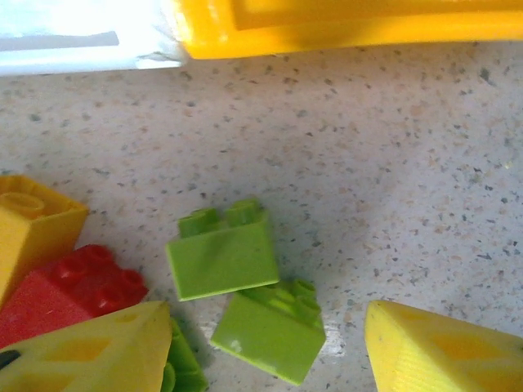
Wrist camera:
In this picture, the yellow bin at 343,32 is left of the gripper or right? right
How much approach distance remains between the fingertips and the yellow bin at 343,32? 0.030 m
